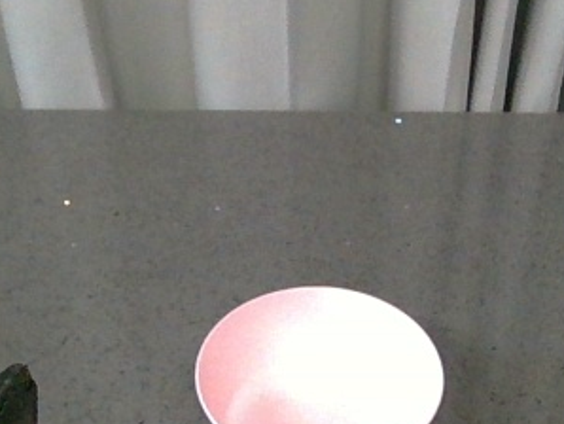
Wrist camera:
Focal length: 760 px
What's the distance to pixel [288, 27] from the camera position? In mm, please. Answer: Roughly 660 millimetres.
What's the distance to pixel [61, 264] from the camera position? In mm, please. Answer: Roughly 513 millimetres.
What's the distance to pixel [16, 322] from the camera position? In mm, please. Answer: Roughly 461 millimetres.
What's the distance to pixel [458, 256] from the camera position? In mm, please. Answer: Roughly 523 millimetres.
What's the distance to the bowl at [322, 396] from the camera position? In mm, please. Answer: Roughly 413 millimetres.
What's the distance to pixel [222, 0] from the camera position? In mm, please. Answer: Roughly 660 millimetres.
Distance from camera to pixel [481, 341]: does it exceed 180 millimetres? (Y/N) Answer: Y
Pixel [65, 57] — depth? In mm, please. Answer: Approximately 697 millimetres.
